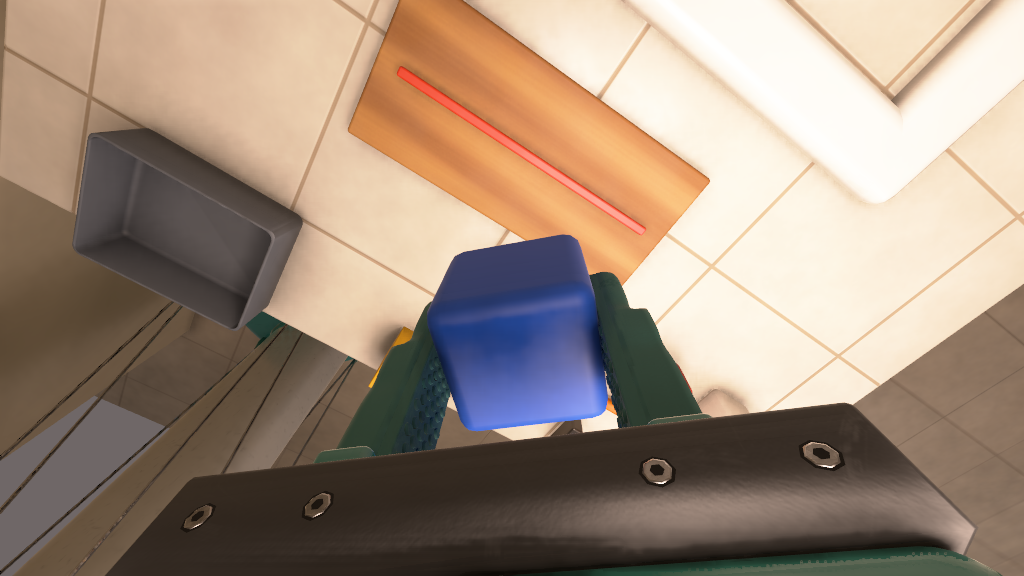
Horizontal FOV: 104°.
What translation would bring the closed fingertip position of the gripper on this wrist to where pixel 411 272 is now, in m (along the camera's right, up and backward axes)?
(-0.104, 0.023, -0.248)

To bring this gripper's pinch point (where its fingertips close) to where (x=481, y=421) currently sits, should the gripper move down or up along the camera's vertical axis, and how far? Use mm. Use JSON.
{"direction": "down", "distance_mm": 35}

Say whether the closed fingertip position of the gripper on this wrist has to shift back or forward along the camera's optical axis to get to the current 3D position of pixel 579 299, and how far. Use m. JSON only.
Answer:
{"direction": "back", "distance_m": 0.043}

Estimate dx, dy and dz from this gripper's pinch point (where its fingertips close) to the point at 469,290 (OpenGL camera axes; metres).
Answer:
(-0.017, 0.007, 0.033)

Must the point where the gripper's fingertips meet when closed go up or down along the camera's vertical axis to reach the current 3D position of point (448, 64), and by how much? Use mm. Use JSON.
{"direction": "up", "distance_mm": 179}

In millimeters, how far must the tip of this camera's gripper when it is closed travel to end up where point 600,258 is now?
234

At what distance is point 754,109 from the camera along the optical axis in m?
0.316

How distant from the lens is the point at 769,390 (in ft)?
1.452

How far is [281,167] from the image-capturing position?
0.360 metres

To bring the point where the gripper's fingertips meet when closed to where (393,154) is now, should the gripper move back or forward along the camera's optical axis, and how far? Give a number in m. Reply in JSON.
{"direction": "forward", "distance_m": 0.186}

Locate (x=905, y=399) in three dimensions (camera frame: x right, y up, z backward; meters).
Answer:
(1.506, -0.427, -1.536)

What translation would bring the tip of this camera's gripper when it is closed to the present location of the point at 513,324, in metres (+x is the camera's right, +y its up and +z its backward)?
(-0.004, -0.002, 0.040)

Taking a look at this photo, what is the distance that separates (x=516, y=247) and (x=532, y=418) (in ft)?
0.192

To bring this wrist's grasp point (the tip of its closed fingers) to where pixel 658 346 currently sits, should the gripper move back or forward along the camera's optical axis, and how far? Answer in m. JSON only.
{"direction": "back", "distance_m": 0.053}

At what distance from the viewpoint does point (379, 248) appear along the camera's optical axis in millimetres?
390

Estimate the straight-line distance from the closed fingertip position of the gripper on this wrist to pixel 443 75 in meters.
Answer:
0.241

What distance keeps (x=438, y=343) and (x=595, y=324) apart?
4.6 centimetres

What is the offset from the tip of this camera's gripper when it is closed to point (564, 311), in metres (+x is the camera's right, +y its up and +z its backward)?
(0.010, 0.001, 0.043)

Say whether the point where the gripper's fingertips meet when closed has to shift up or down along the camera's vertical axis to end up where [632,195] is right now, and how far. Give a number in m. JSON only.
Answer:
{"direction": "up", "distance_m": 0.087}

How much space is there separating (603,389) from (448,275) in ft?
0.203
